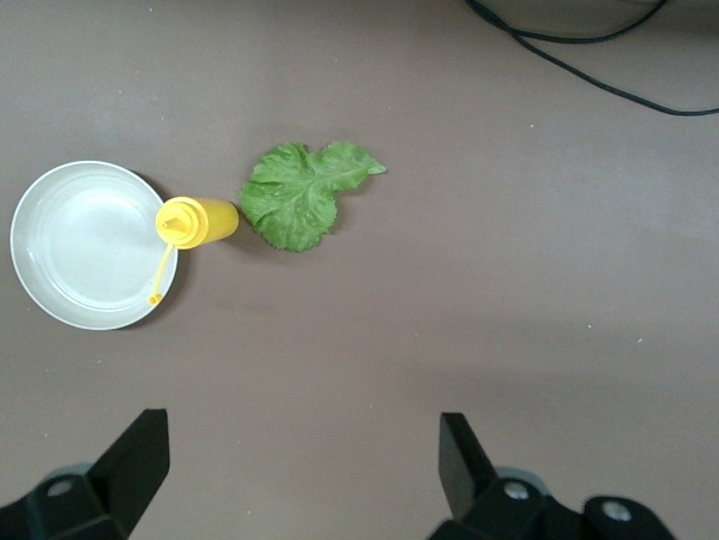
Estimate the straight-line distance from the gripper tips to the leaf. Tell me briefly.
It's 16 inches.
